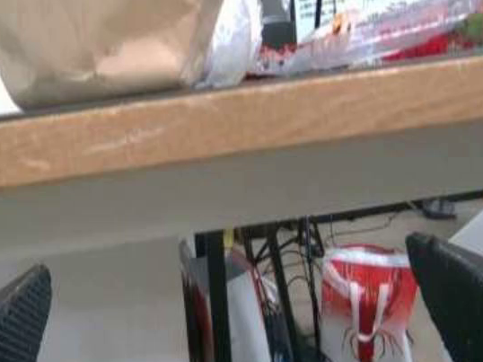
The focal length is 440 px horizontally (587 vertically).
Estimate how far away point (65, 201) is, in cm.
25.2
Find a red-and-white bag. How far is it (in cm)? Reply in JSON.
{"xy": [367, 283], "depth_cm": 135.3}
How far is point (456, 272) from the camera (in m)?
0.10
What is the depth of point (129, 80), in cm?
22.4
